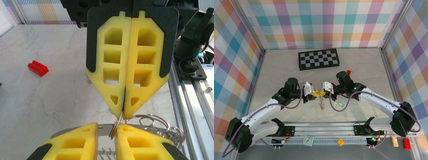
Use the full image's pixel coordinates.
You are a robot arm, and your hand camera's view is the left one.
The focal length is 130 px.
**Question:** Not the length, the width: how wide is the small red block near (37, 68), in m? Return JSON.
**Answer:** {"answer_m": 0.034}

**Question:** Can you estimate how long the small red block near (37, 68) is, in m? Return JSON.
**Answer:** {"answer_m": 0.064}

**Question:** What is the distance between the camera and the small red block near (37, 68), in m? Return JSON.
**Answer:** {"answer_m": 0.402}

